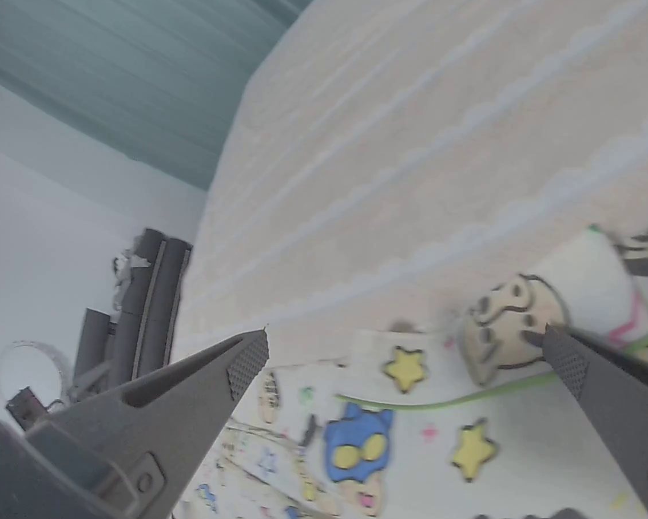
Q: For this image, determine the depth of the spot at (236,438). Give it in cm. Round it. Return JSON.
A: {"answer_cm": 30}
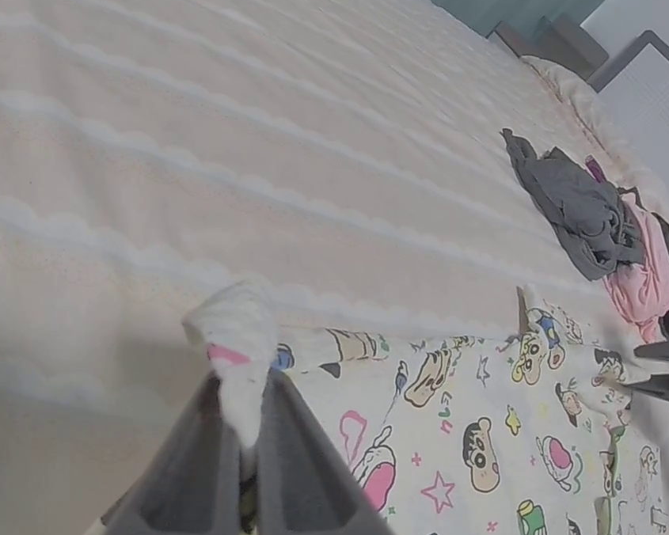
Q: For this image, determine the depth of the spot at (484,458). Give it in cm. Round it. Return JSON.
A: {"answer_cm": 29}
